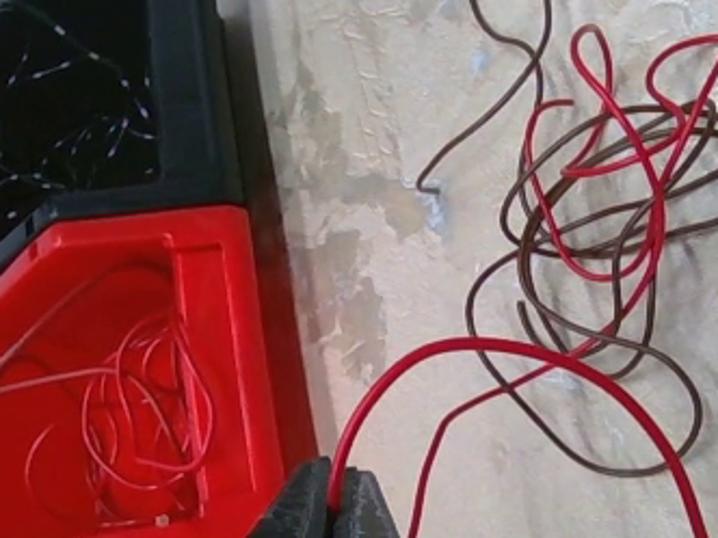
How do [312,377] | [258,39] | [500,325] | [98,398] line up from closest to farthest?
[500,325] → [312,377] → [258,39] → [98,398]

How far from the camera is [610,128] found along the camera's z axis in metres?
0.24

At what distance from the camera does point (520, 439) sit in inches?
9.56

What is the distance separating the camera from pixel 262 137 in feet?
1.16

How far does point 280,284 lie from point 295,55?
91 millimetres

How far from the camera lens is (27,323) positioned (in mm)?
355

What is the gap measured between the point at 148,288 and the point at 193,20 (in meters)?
0.11

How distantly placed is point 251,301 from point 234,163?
0.06 meters

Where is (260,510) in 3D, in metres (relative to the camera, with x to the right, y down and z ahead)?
(-0.032, 0.079, 0.270)

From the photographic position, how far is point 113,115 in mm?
429

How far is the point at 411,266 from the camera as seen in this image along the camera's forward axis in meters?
0.28

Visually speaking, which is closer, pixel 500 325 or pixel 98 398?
pixel 500 325

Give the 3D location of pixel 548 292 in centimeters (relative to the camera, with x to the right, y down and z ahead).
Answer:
(5.5, 0.7, 24.4)

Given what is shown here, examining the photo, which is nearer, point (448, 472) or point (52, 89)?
point (448, 472)

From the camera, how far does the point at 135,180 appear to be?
0.41 m

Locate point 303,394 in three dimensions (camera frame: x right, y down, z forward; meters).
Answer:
(-0.020, 0.047, 0.313)

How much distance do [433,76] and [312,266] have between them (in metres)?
0.08

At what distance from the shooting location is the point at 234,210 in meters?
0.31

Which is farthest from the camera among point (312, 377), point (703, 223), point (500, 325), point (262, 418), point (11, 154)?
point (11, 154)

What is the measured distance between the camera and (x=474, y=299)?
26.3cm

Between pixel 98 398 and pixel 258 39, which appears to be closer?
pixel 258 39

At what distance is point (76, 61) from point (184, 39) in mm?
87

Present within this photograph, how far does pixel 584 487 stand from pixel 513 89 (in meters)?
0.12
